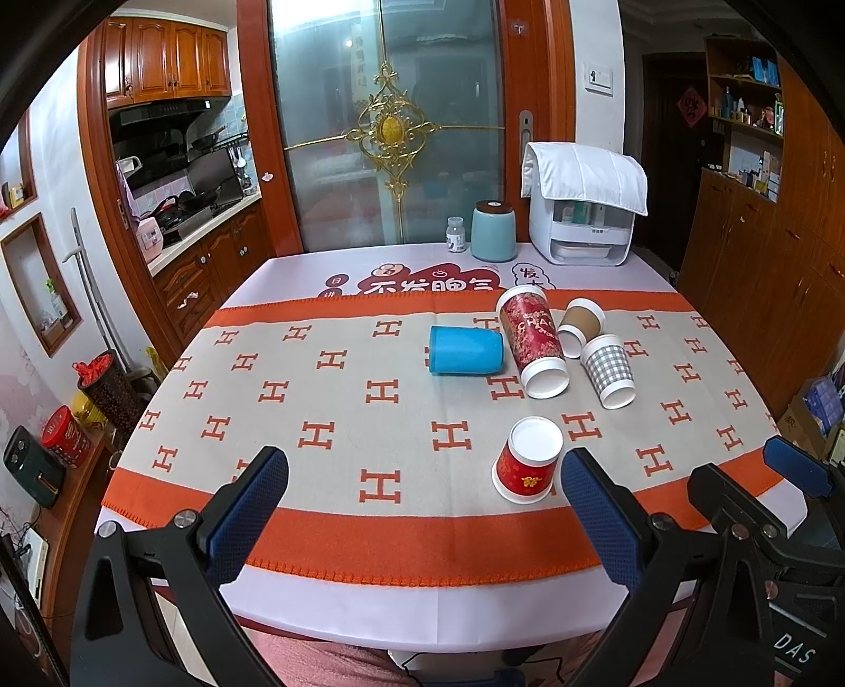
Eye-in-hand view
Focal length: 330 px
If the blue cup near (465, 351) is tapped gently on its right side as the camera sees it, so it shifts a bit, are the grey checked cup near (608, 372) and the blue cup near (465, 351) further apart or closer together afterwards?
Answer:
further apart
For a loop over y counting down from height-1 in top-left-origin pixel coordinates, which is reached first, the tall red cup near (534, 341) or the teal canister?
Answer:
the tall red cup
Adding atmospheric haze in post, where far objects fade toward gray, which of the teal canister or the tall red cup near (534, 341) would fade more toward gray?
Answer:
the teal canister
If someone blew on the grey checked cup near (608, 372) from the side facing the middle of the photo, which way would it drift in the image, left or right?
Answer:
right
